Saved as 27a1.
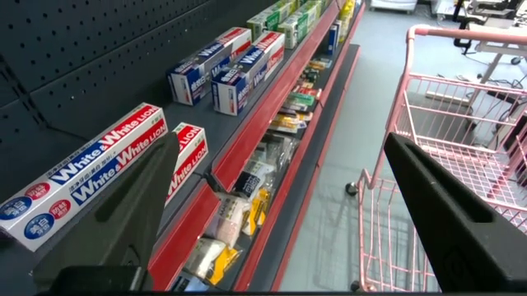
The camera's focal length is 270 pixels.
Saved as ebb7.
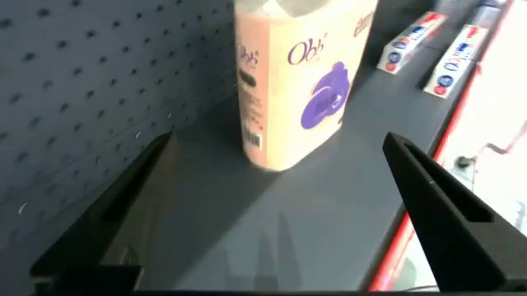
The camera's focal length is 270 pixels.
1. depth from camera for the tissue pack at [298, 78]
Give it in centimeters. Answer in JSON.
{"result_cm": 24.4}
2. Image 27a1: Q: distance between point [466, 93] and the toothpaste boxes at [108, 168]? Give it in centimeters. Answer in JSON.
{"result_cm": 253.5}
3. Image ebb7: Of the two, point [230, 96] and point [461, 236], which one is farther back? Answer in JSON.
{"result": "point [230, 96]"}
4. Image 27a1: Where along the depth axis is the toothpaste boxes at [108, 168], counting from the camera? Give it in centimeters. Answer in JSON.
{"result_cm": 33.1}
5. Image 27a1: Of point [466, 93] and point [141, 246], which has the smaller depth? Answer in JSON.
{"result": "point [141, 246]"}
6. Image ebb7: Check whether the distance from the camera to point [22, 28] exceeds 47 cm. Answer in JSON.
{"result": false}
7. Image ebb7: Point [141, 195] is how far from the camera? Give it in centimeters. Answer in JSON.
{"result_cm": 9.0}
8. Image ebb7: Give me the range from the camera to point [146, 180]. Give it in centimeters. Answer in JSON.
{"result_cm": 9.5}
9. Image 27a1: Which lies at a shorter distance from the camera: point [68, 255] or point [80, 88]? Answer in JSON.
{"result": "point [68, 255]"}
